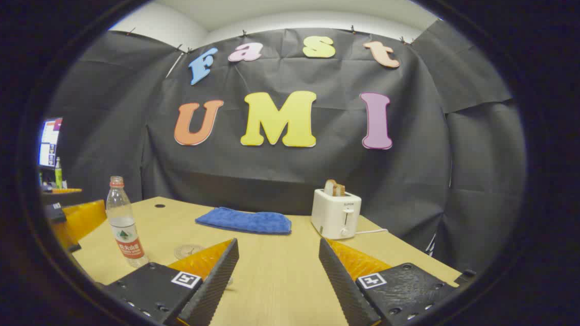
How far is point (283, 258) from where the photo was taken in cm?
37.3

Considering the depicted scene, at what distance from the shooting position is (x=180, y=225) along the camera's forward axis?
0.477 m

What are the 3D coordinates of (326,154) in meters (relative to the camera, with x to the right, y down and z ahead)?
(0.168, -0.050, 0.765)

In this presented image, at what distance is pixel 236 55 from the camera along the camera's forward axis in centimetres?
92.3

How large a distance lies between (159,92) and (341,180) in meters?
1.416

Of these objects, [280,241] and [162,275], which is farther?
[280,241]

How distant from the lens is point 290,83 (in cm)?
84.1

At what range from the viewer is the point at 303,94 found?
813 mm

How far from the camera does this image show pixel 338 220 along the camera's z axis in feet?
1.614

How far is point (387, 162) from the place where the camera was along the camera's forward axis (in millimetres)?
722

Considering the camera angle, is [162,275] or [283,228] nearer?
[162,275]

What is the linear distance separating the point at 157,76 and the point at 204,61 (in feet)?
1.317

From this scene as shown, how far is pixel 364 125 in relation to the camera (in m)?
0.741

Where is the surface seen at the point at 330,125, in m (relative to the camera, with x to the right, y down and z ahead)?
(0.197, -0.208, 0.778)

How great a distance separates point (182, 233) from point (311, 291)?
0.438 meters

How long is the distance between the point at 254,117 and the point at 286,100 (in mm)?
196

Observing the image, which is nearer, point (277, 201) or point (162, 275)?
point (162, 275)

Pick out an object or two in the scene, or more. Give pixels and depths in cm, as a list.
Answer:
- counter (280, 282): 26.3 cm
- toaster (336, 212): 49.5 cm
